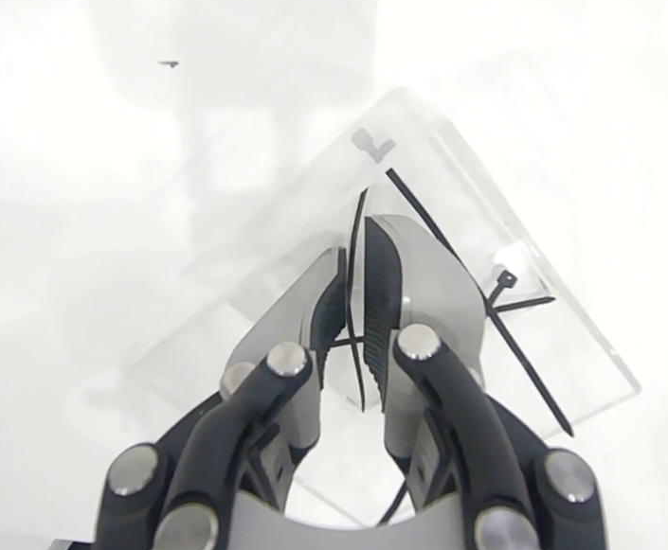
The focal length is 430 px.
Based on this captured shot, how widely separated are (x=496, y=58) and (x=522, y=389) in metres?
0.129

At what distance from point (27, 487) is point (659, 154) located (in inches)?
11.00

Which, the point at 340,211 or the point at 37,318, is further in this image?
the point at 37,318

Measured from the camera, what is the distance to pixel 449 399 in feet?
0.258

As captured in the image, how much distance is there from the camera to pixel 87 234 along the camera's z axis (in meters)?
0.134

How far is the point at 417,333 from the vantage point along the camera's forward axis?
9.0cm

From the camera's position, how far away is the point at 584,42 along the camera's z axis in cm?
10.2

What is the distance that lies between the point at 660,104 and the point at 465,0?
0.064m

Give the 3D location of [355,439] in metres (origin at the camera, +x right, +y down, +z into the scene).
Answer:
(0.011, 0.071, 0.191)

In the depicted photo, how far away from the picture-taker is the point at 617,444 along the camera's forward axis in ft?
0.638

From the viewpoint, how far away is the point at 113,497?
0.237ft

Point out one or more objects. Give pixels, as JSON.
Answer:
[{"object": "zip tie", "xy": [535, 381]}, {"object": "clear plate", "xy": [564, 350]}]

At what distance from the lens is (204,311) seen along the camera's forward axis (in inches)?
5.95

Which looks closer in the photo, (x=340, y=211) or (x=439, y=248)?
(x=439, y=248)

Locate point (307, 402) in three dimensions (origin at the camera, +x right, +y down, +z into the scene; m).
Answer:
(-0.005, 0.025, 0.088)

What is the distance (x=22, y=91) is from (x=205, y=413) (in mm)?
97

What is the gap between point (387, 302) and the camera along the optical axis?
10.3 centimetres

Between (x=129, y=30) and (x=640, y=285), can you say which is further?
(x=640, y=285)
